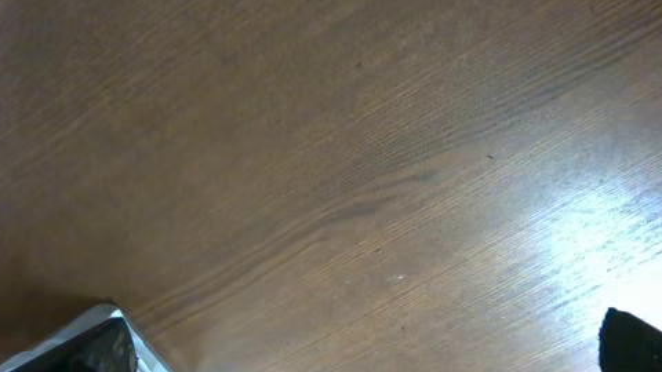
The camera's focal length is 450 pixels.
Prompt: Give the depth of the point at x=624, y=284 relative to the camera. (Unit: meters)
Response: 0.351 m

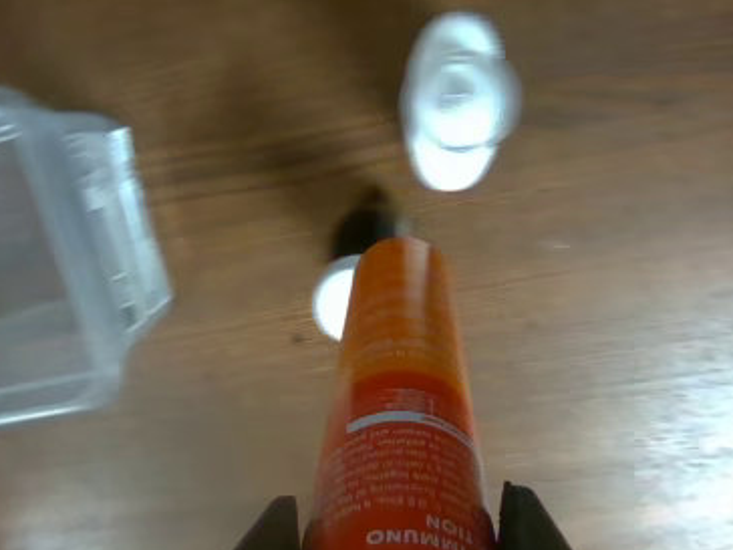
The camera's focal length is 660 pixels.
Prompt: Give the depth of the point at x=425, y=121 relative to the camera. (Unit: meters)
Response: 0.218 m

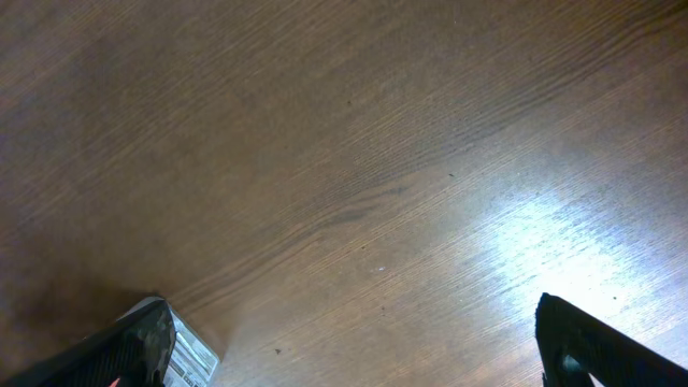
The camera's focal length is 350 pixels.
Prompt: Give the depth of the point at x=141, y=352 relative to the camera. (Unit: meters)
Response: 0.078 m

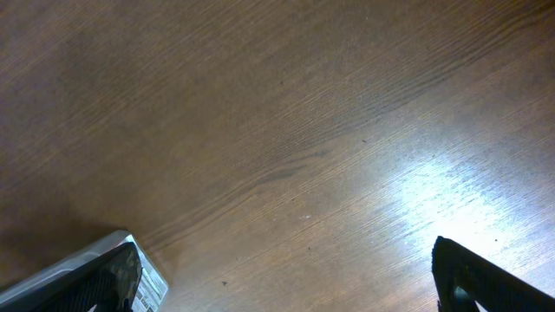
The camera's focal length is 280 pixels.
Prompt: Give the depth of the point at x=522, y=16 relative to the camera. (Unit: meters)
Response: 0.308 m

